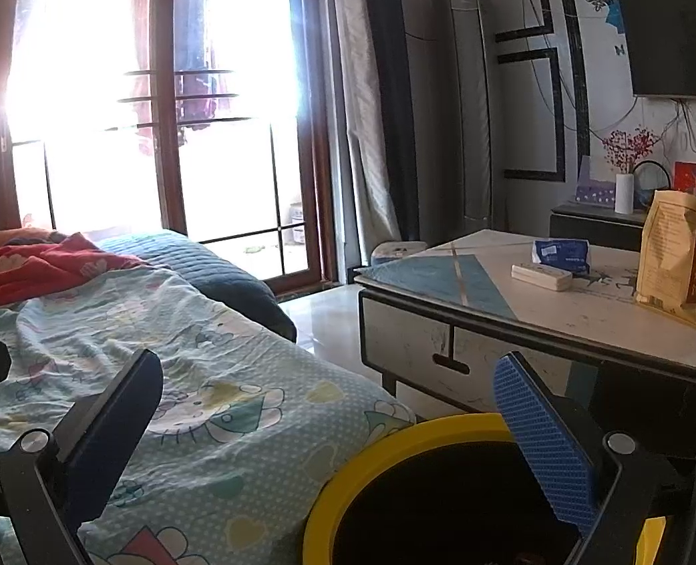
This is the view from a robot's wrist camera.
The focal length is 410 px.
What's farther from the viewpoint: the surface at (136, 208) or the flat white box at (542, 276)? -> surface at (136, 208)
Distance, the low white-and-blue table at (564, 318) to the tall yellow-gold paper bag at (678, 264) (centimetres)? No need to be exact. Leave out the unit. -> 26
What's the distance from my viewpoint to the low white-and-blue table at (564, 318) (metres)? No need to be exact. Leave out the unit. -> 0.72
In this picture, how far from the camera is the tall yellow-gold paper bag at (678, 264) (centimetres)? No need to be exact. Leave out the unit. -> 59
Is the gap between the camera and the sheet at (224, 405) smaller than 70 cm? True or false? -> true
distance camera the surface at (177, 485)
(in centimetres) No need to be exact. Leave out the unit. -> 22
